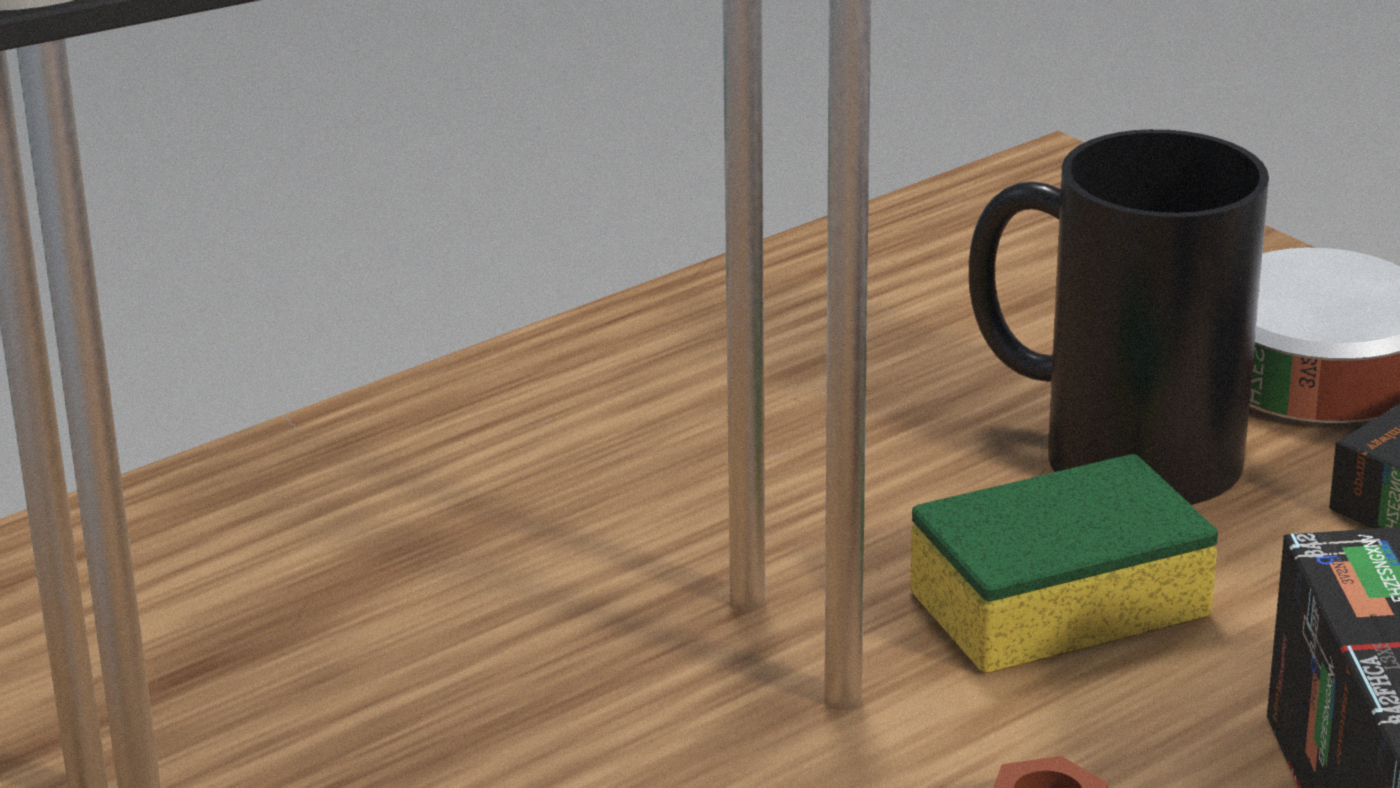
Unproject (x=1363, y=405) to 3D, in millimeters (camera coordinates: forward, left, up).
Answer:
(1093, -241, -4)

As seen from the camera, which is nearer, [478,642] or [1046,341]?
[478,642]

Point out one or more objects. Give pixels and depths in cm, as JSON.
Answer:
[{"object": "can", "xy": [1326, 337], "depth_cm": 108.8}, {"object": "sponge", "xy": [1062, 562], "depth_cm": 96.1}]

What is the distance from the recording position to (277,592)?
1.015 meters

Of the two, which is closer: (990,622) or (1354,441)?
(990,622)

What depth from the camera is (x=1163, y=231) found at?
1001mm

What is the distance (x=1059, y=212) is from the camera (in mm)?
1041

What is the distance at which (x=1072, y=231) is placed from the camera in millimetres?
1025

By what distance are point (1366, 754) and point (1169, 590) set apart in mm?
150

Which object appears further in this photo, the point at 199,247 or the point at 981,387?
the point at 199,247

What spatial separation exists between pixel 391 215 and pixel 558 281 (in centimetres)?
25.1

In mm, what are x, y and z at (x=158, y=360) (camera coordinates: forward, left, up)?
(3014, 544, 34)

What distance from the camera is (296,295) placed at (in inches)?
123.34

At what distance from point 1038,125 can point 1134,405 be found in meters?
2.474

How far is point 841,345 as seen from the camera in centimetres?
88.7

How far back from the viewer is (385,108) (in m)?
3.548

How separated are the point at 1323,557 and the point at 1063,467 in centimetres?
18.2

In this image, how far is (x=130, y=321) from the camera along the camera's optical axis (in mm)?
3088
